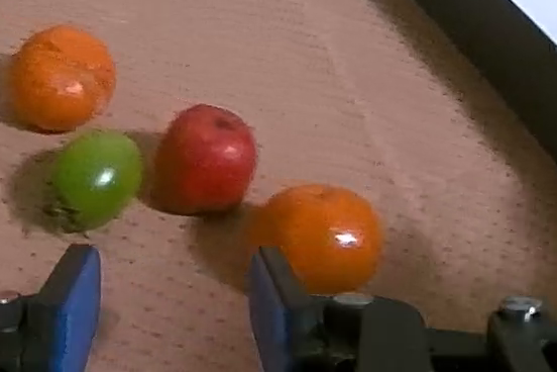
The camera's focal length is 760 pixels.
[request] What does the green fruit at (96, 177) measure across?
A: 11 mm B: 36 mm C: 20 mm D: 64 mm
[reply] B
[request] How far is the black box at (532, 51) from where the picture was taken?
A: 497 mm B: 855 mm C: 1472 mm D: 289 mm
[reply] D
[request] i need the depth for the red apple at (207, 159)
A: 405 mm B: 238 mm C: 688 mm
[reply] B
